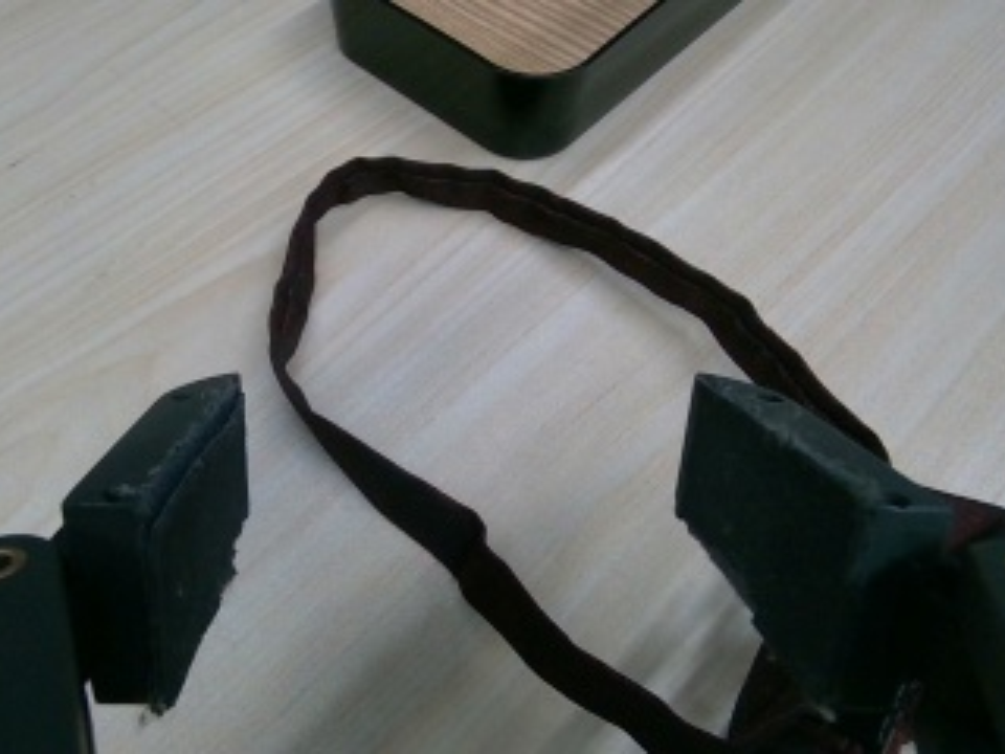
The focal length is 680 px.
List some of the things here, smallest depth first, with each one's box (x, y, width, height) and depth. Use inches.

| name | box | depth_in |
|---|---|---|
| dark brown fabric strap | [270, 157, 616, 597] | 6.0 |
| dark green tray | [333, 0, 405, 157] | 7.5 |

